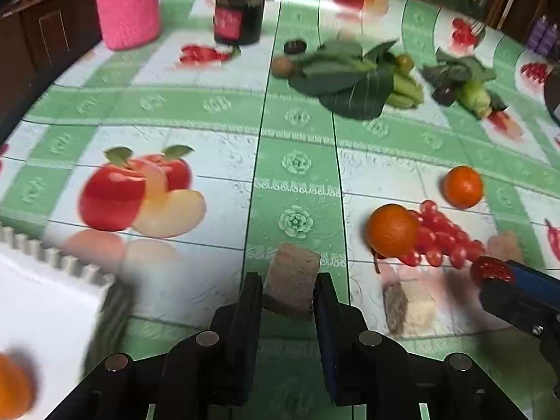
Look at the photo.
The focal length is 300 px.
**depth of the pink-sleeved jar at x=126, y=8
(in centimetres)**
24.2 centimetres.

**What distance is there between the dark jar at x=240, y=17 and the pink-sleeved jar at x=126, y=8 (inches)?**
5.2 inches.

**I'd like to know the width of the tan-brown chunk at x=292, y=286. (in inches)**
0.7 inches.

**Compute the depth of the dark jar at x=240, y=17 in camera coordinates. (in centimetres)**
27.8 centimetres.

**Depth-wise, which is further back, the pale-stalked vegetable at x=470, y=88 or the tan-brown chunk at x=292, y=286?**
The pale-stalked vegetable.

